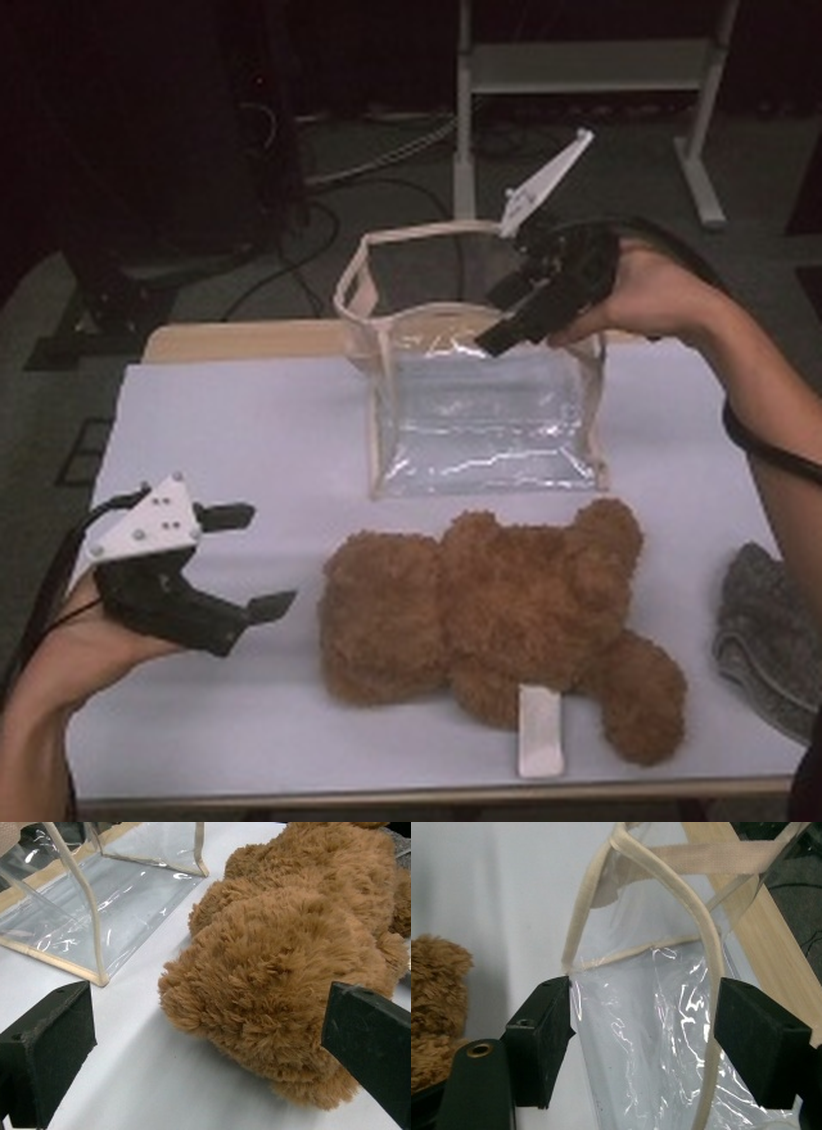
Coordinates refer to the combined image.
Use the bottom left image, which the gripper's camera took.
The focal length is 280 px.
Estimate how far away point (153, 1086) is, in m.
0.22
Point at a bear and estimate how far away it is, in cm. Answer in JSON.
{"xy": [289, 950], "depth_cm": 14.9}
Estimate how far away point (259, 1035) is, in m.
0.15
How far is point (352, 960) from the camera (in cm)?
14.4
